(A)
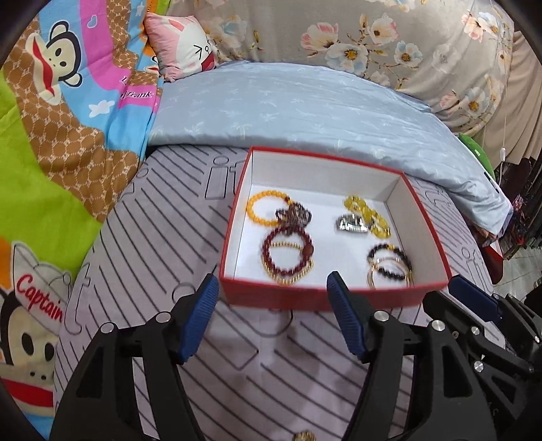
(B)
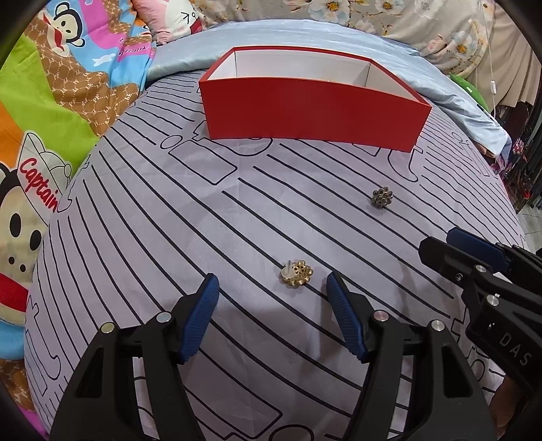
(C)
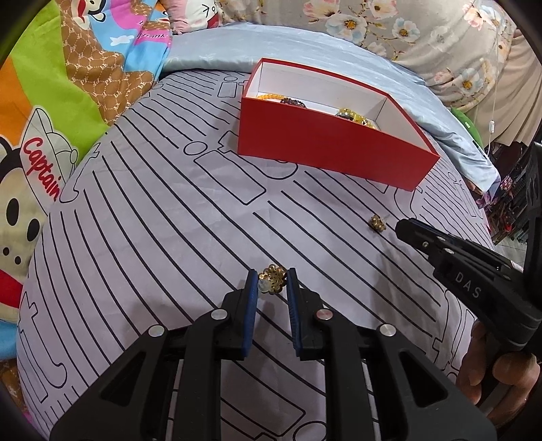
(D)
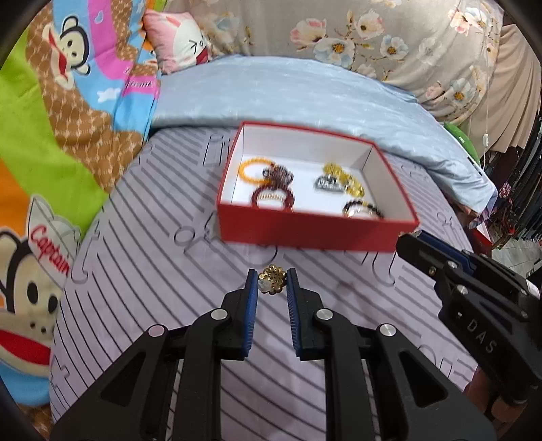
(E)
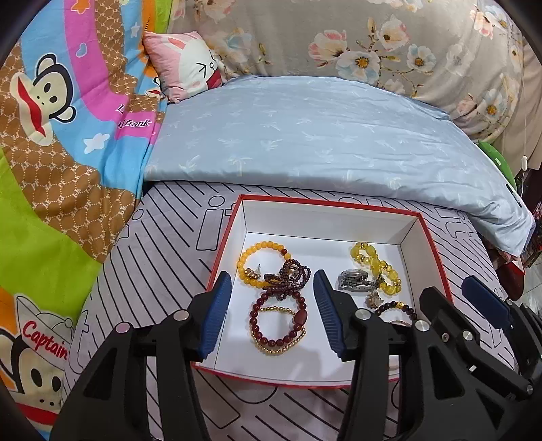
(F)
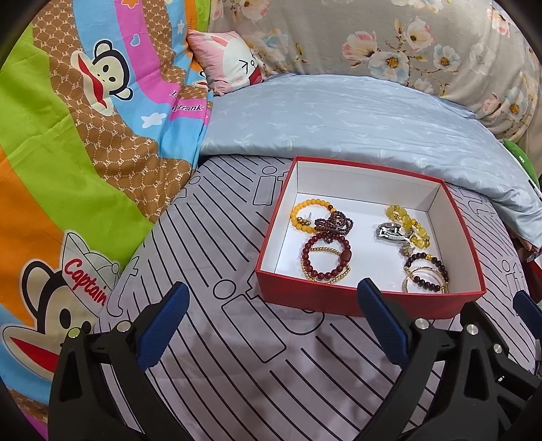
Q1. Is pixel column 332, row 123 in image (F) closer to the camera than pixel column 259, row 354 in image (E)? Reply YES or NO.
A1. NO

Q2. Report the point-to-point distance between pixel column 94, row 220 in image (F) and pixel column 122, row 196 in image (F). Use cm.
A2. 8.9

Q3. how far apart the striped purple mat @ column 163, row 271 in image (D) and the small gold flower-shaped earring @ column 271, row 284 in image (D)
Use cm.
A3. 14.1

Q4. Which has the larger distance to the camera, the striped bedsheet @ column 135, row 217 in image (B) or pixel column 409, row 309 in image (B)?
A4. striped bedsheet @ column 135, row 217 in image (B)

